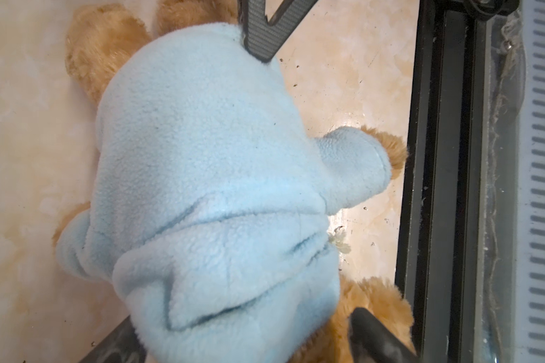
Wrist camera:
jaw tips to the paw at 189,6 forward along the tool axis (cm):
15.8
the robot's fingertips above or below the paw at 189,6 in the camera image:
below
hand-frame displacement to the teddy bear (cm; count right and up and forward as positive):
[-1.3, 4.6, -0.2]
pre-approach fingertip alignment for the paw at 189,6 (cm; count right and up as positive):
[-4.1, 12.3]
